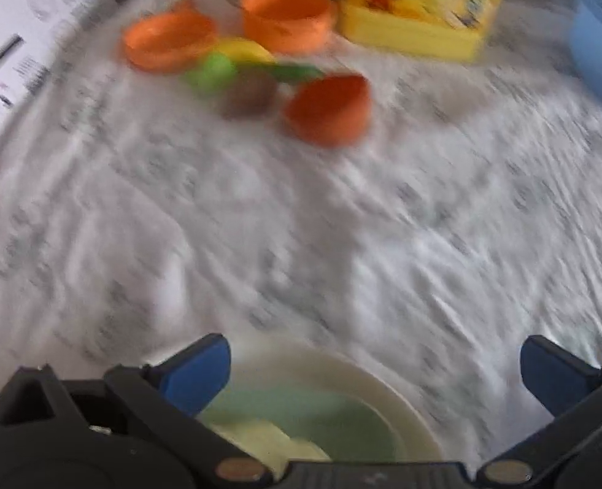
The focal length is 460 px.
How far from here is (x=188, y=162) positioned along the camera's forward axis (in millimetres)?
321

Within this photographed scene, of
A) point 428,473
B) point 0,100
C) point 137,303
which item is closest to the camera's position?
point 428,473

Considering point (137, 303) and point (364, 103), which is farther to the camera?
point (364, 103)

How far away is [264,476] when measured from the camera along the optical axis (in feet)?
0.205

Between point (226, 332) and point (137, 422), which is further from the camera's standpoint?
point (226, 332)

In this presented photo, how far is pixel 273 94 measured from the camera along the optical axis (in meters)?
0.353

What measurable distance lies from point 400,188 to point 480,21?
219mm

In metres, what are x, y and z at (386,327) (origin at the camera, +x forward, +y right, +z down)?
(0.253, 0.048, 0.048)

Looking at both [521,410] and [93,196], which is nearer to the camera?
[521,410]

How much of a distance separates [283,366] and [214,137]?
0.188 meters

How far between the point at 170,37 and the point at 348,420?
38.1 cm

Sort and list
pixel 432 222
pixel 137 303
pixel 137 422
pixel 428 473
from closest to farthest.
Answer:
pixel 428 473
pixel 137 422
pixel 137 303
pixel 432 222

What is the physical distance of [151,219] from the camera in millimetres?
292

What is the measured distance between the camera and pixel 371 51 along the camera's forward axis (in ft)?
1.363

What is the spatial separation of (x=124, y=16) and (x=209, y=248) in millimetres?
331

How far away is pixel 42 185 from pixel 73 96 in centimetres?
10.3

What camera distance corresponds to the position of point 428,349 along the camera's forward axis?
9.71 inches

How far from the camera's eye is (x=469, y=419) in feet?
0.731

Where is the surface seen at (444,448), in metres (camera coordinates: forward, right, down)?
(0.213, 0.071, 0.108)

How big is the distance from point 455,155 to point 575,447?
30.8 centimetres

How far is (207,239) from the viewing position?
28.4cm

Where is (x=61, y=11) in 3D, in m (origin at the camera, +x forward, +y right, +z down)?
(0.437, -0.298, -0.268)

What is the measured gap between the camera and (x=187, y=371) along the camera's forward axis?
116 mm
